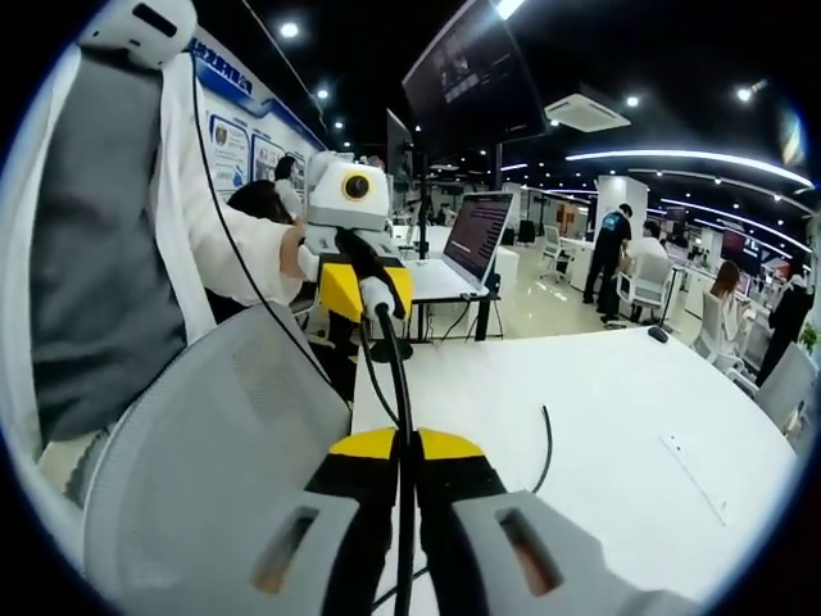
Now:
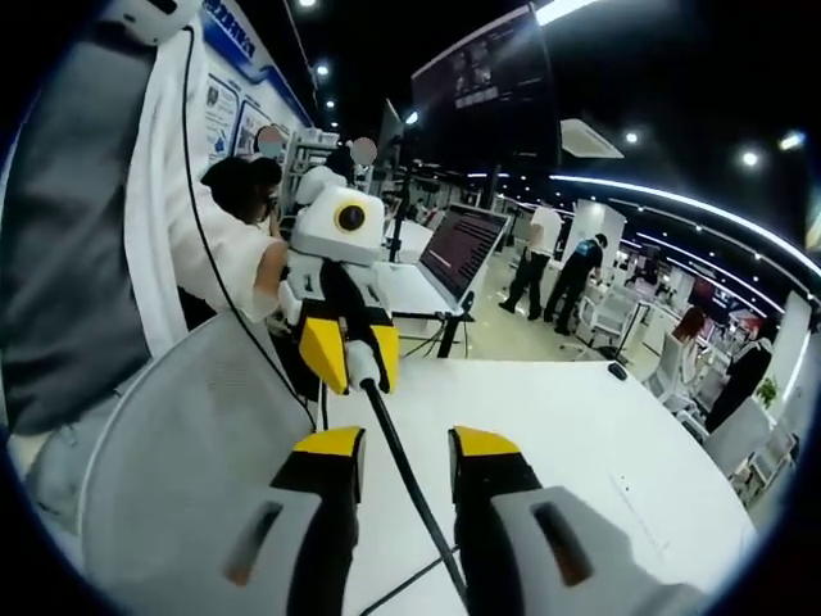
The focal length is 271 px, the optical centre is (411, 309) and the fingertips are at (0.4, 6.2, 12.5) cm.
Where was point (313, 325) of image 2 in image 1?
[330, 268]
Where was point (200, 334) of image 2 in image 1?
[232, 323]
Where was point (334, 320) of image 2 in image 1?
[349, 264]
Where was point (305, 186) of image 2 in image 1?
[312, 169]
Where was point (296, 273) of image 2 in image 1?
[313, 239]
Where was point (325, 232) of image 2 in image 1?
[334, 203]
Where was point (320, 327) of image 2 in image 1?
[336, 270]
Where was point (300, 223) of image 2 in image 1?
[311, 199]
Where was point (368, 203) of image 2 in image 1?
[370, 172]
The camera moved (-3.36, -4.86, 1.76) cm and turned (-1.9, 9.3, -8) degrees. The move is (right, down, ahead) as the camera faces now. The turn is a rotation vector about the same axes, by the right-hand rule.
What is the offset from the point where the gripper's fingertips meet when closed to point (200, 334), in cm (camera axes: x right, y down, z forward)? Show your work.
Match in image 1: (232, 323)
Lens distortion: too large to triangulate
Estimated depth ≈ 21.4 cm
Right of the camera ≈ -21.5 cm
Down from the camera ≈ 2.6 cm
From the fingertips = (right, down, depth) − fingertips = (-21.5, 2.6, 21.4) − (0.4, 6.2, 12.5) = (-21.9, -3.6, 8.9) cm
Would closing now pinch that exact spot? no
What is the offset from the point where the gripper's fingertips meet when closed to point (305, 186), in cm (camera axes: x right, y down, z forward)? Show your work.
Match in image 1: (312, 169)
Lens distortion: too large to triangulate
Estimated depth ≈ 20.7 cm
Right of the camera ≈ -9.2 cm
Down from the camera ≈ -10.7 cm
From the fingertips = (right, down, depth) − fingertips = (-9.2, -10.7, 20.7) − (0.4, 6.2, 12.5) = (-9.6, -16.9, 8.2) cm
Would closing now pinch that exact spot? no
